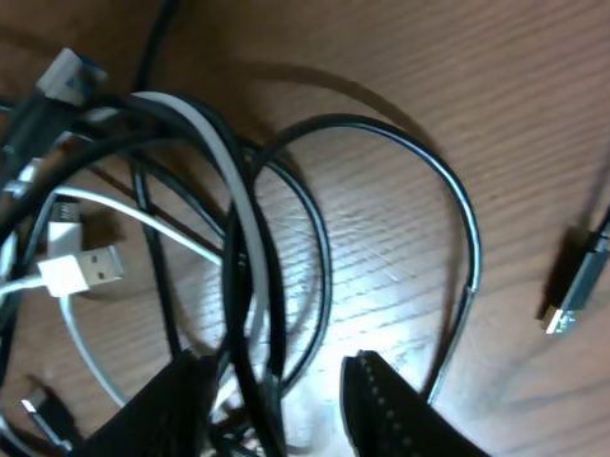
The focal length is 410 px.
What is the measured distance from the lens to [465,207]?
0.159 metres

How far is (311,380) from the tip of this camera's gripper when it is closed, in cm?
9.1

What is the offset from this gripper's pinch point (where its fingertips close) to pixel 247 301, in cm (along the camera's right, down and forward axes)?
(-0.8, -1.6, 0.8)

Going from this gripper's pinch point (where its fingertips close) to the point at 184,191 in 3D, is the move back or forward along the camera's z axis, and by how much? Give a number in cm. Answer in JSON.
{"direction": "forward", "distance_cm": 4.9}

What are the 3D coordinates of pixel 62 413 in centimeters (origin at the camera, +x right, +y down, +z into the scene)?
(-10.3, 7.9, 16.8)

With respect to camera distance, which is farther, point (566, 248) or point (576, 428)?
point (576, 428)

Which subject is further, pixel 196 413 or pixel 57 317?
pixel 57 317

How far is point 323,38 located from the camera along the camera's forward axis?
0.461ft

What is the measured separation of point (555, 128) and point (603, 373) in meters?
0.122

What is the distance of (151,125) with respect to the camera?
0.363ft

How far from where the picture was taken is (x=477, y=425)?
201mm

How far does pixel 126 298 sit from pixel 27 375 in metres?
0.055

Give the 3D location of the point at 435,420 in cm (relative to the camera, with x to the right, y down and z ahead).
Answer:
(2.0, 2.9, 6.4)

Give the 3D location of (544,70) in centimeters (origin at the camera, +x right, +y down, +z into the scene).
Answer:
(8.7, -5.8, 15.5)

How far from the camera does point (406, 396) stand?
7.1cm

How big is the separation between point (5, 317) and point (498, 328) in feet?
0.658

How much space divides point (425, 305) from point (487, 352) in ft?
0.133

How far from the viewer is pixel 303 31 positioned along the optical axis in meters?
0.139

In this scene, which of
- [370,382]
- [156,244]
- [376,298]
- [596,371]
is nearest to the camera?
[370,382]

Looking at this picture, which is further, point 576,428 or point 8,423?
point 576,428

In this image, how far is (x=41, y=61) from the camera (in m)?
0.130

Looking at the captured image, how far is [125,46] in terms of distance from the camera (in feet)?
0.433

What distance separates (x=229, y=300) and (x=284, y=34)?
92 mm

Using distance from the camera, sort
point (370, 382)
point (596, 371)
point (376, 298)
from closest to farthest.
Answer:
1. point (370, 382)
2. point (376, 298)
3. point (596, 371)

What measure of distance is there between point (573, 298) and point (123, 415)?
180mm

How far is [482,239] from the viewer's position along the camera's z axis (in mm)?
171

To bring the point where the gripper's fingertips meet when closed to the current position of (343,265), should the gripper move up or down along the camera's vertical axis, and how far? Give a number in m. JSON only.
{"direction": "up", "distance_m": 0.019}
